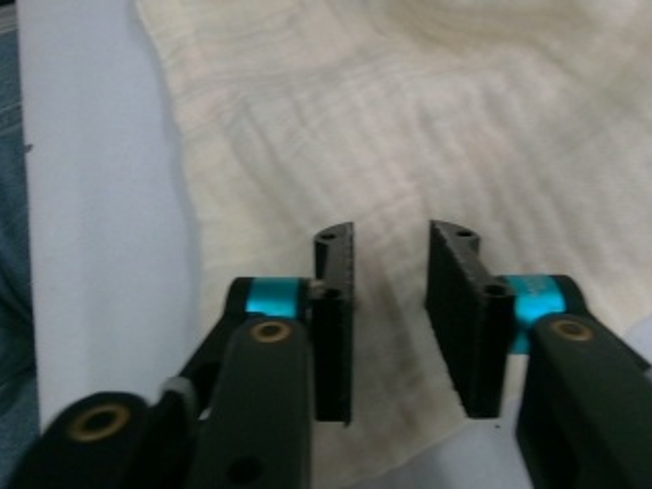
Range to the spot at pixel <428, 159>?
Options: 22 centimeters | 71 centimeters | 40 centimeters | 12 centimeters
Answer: 12 centimeters
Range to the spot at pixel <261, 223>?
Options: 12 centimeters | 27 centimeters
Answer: 12 centimeters
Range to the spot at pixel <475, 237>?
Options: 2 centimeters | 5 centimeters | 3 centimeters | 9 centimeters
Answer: 9 centimeters
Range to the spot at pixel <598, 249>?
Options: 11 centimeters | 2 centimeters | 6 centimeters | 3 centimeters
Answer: 11 centimeters
